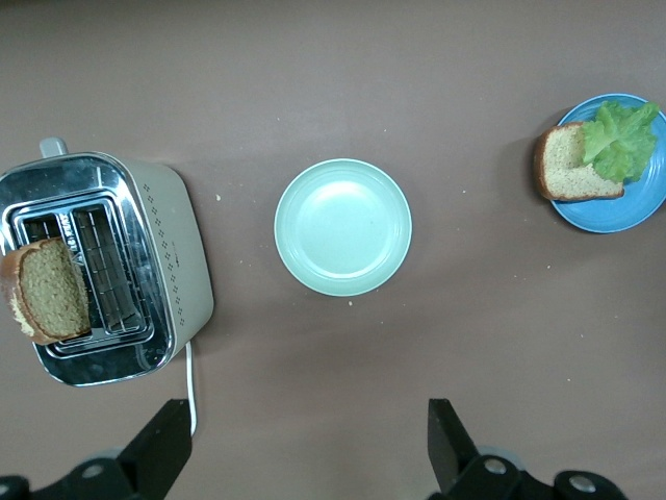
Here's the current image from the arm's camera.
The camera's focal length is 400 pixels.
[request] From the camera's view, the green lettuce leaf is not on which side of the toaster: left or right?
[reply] left
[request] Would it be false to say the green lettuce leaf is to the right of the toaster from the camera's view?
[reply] no
